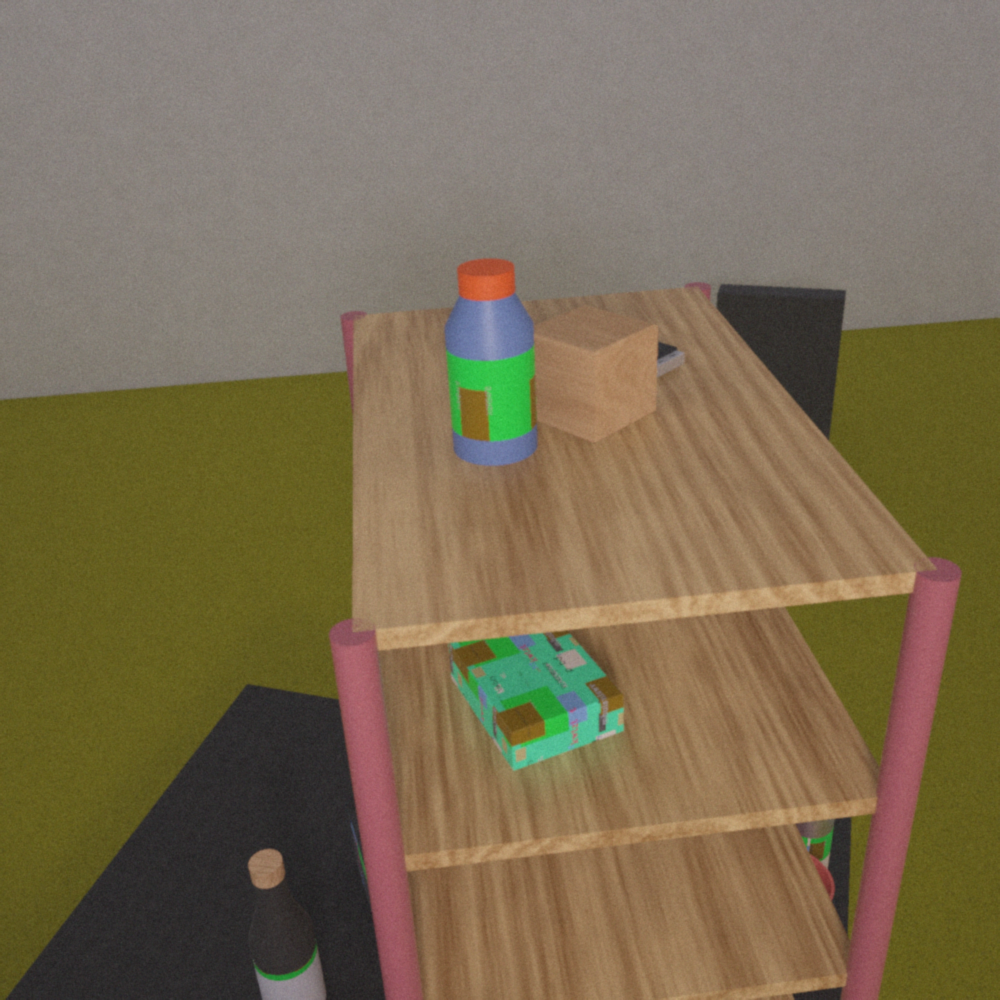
quick q: the cube near x=594, y=372 under 10 inches from the cam?
Answer:
nope
quick q: the spot at pixel x=524, y=374 under 16 inches from the cam?
Answer:
nope
quick q: the box near x=536, y=694 under 20 inches from the cam?
Answer:
nope
quick q: the spot at pixel x=889, y=922 under 10 inches from the cam?
Answer:
nope
quick q: the bottle near x=491, y=367 under 50 inches from the cam?
Answer:
yep
quick q: the spot at pixel x=804, y=824 under 30 inches from the cam?
Answer:
nope
For this image, determine the depth of the spot at pixel x=262, y=977.
Answer:
Maybe 40.1 inches.
